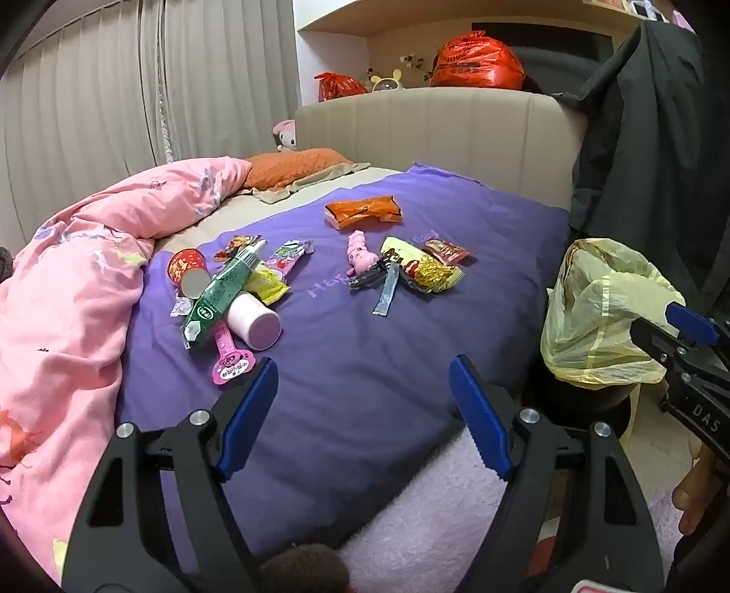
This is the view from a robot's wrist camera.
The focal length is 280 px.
Prompt: How far off is the spot at <581, 356> from whoever took this picture? Report lengths in inches.
Response: 9.6 inches

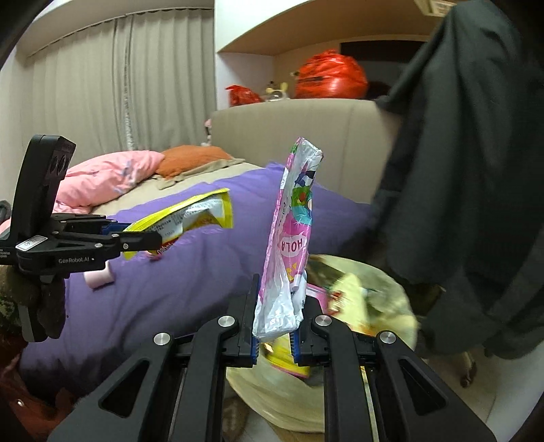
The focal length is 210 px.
Prompt: How far off is the spot at <356, 126> from whoever took this picture? Report lengths in inches.
Response: 22.6 inches

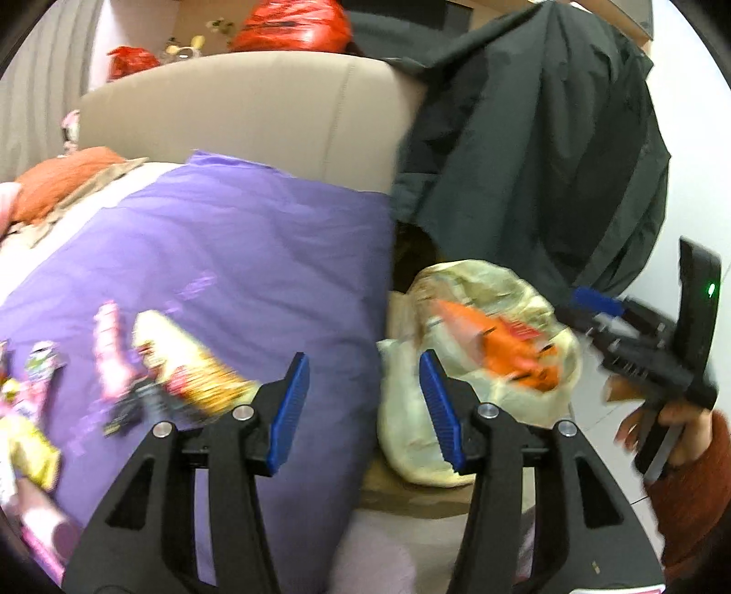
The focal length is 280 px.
Prompt: How far off is the spot at <481, 464> from whoever took this picture? Report lengths in inches.
Response: 2.4 inches

